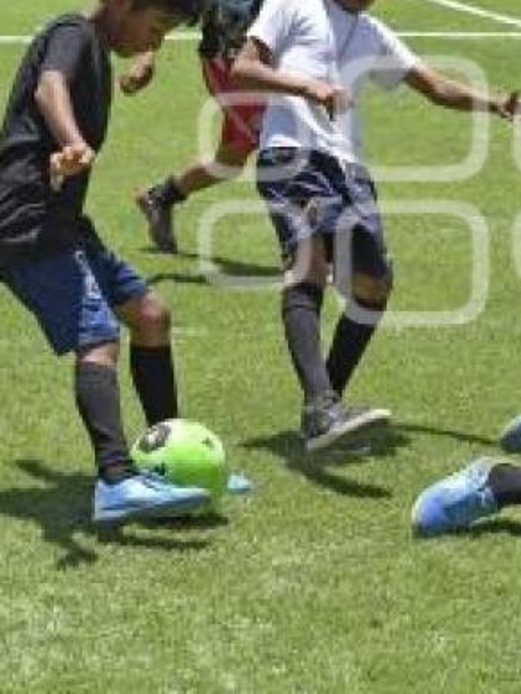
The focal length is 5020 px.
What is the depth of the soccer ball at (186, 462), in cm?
1276.6
